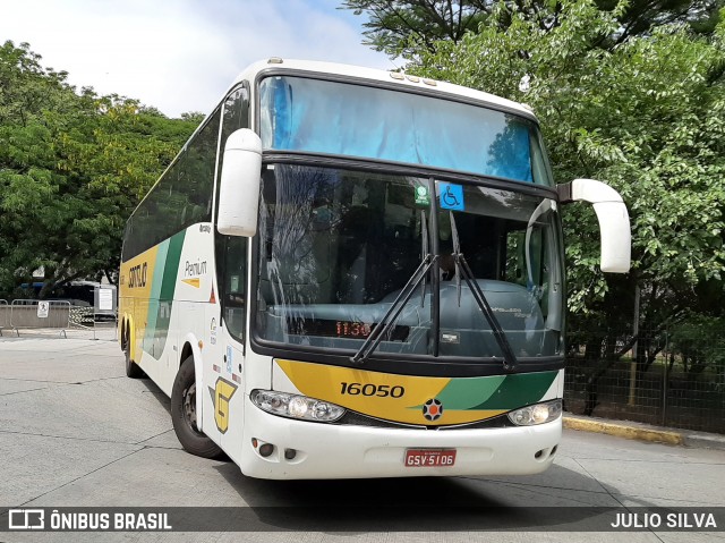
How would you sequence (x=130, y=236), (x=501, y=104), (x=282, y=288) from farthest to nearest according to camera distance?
1. (x=130, y=236)
2. (x=501, y=104)
3. (x=282, y=288)

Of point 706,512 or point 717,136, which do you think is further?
point 717,136

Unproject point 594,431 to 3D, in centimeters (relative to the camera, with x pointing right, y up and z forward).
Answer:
(345, -238, 1073)

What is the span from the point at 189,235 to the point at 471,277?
3.56m

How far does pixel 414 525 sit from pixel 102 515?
2.28m

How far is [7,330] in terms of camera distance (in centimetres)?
2470

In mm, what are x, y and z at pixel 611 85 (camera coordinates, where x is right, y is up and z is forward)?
(3647, 2725, 10562)

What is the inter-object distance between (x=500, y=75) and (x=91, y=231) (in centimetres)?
2205

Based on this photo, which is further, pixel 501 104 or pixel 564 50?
pixel 564 50

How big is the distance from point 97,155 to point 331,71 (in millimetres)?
25680

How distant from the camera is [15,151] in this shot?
2658 centimetres

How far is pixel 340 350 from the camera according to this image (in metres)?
4.91

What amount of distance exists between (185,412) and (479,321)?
338 centimetres

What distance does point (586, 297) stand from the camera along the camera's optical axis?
10.5m

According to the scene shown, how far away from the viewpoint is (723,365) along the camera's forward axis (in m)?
10.2

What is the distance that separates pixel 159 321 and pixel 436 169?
5.18 meters

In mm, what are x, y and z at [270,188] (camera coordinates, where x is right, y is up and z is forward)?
(-656, 588, 5121)

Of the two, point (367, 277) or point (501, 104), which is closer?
point (367, 277)

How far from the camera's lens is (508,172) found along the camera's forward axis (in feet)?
19.1

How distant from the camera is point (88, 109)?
3409 centimetres

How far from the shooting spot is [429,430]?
506 centimetres

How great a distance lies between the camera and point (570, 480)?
741 cm

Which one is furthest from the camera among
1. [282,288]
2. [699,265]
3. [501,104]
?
[699,265]
